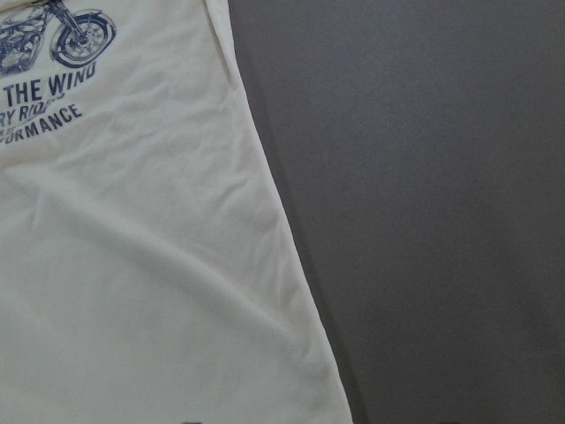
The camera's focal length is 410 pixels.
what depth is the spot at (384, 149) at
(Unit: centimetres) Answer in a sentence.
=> It's about 23.9 cm away.
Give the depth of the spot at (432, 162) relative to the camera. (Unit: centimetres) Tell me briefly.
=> Somewhere near 23.2 cm.
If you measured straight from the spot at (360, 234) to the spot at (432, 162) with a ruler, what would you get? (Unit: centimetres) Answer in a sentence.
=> They're about 5.9 cm apart.
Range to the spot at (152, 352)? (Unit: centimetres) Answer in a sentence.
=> I'd say 21.4 cm.
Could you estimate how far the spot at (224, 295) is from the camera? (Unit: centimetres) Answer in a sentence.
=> I'd say 21.8 cm.
